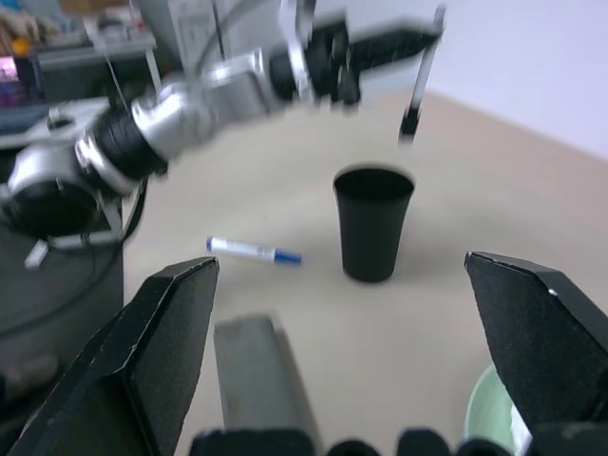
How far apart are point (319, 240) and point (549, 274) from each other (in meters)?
0.403

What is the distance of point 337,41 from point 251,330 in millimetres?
257

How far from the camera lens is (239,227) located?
513 millimetres

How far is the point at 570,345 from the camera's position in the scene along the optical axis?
0.065 meters

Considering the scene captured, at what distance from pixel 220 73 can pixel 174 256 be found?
0.812ft

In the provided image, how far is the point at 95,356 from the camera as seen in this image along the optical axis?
0.199 feet

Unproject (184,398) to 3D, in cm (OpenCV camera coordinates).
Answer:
(-2.4, 3.6, 7.9)

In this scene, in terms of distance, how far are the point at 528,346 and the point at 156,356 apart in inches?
2.89

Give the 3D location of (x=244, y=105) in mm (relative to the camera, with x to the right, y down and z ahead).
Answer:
(-48, -109, 328)

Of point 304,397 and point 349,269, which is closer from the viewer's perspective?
point 304,397

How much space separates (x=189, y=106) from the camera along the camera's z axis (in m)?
0.311

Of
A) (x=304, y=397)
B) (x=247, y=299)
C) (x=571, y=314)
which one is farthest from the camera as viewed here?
(x=247, y=299)

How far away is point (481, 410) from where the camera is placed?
27.6 cm

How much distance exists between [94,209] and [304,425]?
0.258 meters

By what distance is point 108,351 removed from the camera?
61 mm

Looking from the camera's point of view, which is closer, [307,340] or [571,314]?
[571,314]

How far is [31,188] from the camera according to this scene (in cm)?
30.0

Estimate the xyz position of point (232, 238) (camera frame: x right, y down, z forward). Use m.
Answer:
(-0.088, 0.012, 0.495)

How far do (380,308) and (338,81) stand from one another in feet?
0.731

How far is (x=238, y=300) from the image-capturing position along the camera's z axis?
407 mm

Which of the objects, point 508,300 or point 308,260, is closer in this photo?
point 508,300

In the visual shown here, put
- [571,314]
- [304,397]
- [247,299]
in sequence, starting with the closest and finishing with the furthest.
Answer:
[571,314] < [304,397] < [247,299]

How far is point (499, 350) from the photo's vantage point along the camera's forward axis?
0.088 meters
